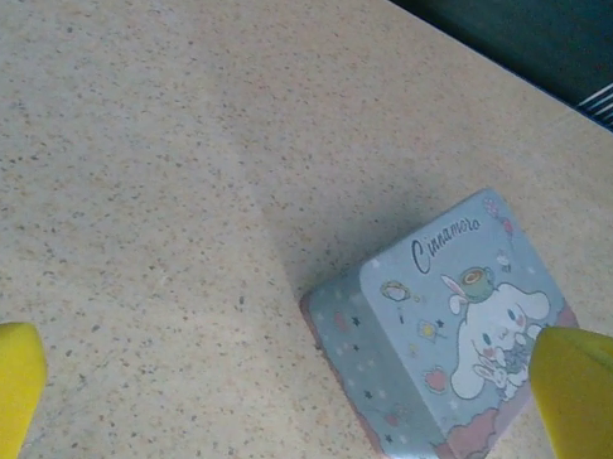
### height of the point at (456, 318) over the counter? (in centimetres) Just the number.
7.5

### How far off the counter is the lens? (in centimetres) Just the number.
30.6

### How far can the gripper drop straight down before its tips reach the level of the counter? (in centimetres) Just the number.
22.0

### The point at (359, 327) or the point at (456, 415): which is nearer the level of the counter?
point at (359, 327)

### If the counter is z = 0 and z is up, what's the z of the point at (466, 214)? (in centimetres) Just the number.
7.6

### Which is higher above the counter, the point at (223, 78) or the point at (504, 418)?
point at (504, 418)

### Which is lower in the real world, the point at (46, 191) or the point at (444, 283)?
point at (46, 191)

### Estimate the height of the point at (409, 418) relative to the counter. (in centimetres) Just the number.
5.4

